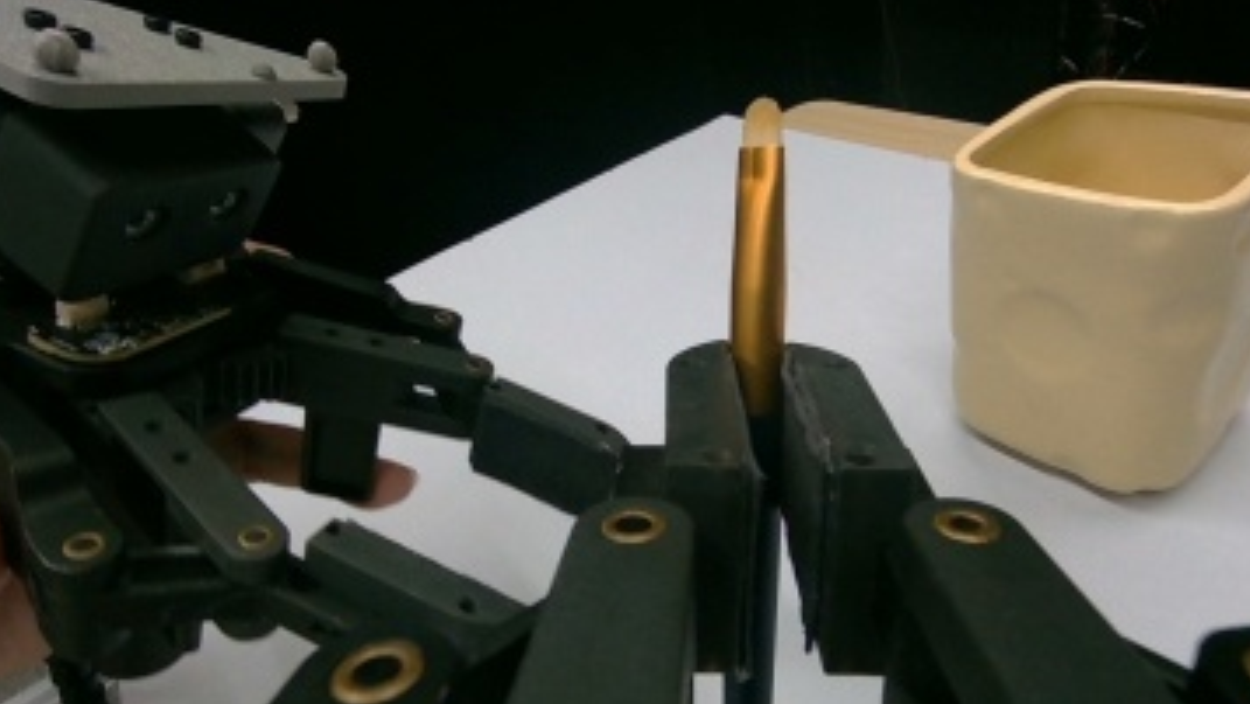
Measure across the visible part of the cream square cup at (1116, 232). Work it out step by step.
Real size ~ 13.0 cm
Edge pixels: (1051, 463), (1158, 86)
Apparent size = sqrt((1158 - 1051)**2 + (463 - 86)**2) = 392 px
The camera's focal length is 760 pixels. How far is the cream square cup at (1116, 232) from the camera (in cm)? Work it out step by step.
Distance = focal length * real size / apparent size = 760 * 13.0 / 392 = 25.2 cm
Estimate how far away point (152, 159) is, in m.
0.144
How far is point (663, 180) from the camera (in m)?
0.562
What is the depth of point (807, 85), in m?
1.565
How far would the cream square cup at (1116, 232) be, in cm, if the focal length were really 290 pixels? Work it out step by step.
Distance = focal length * real size / apparent size = 290 * 13.0 / 392 = 9.6 cm
